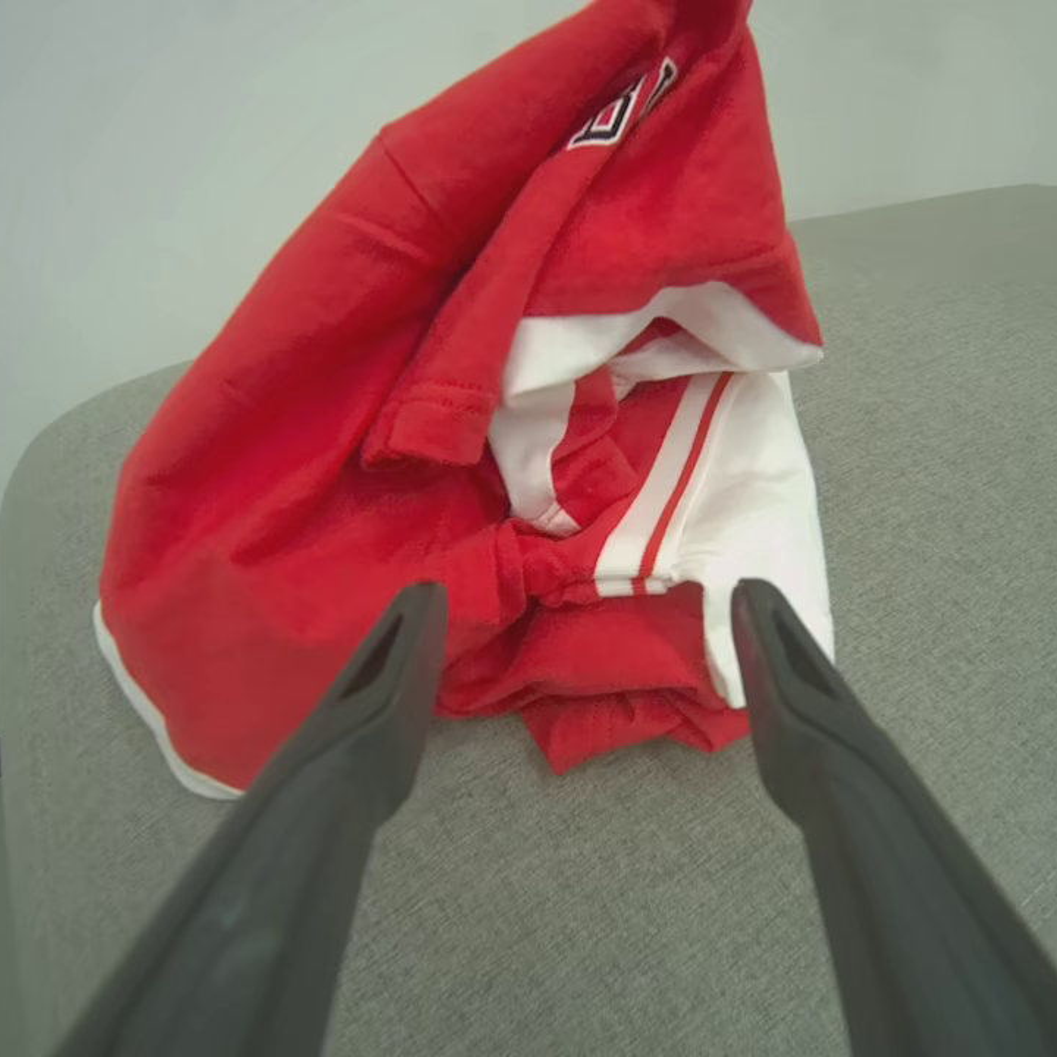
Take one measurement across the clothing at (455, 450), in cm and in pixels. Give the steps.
Real size ≈ 13.6 cm
Endpoints: (429, 103), (475, 713)
Size in the image = √((475 - 429)² + (713 - 103)²) = 612 px
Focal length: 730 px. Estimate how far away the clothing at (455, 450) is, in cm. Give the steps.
Depth = focal length · real size / size in the image = 730 · 13.6 / 612 = 16.2 cm
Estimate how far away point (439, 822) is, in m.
0.179
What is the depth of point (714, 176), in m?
0.153
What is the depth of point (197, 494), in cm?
16.1
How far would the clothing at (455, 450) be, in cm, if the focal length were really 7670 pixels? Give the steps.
Depth = focal length · real size / size in the image = 7670 · 13.6 / 612 = 170.4 cm
